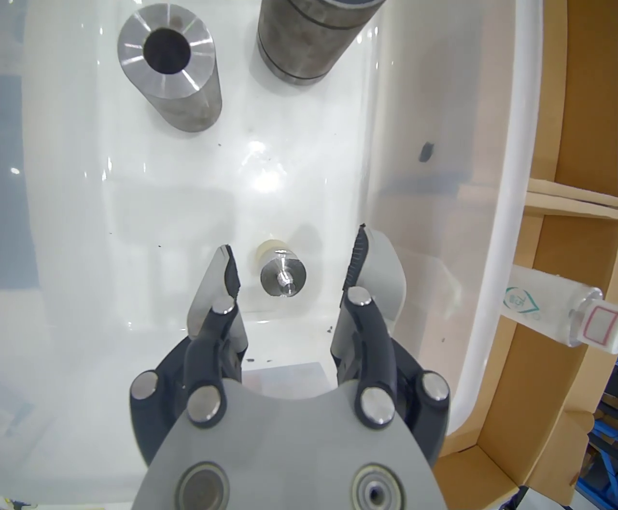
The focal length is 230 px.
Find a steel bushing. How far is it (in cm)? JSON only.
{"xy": [169, 73], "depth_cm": 9.7}
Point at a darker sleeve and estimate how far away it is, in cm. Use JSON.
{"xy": [313, 34], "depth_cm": 9.7}
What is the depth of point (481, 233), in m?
0.093
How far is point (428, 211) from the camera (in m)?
0.119
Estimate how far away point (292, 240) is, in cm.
16.9
